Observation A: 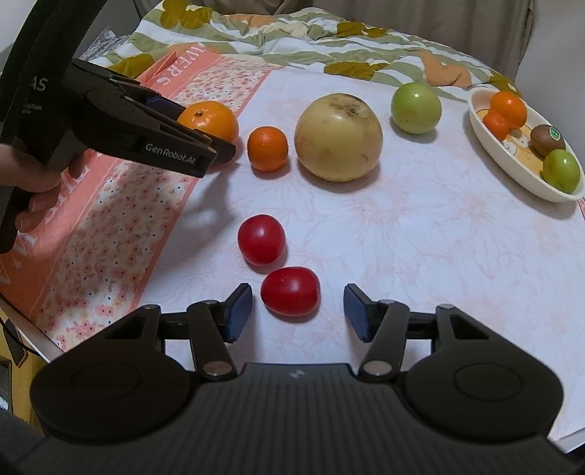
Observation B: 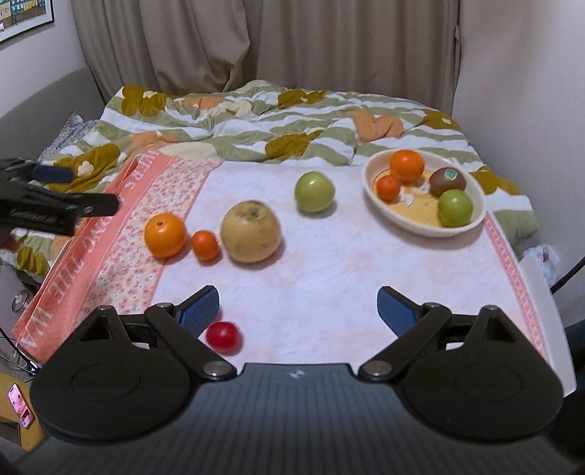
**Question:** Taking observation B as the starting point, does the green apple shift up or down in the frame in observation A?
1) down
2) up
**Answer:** 2

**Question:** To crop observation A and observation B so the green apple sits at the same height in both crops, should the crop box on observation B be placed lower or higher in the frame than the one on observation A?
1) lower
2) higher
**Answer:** 1

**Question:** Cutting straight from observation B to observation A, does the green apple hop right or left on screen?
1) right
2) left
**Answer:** 1

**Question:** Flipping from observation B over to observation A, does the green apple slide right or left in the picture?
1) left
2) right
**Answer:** 2

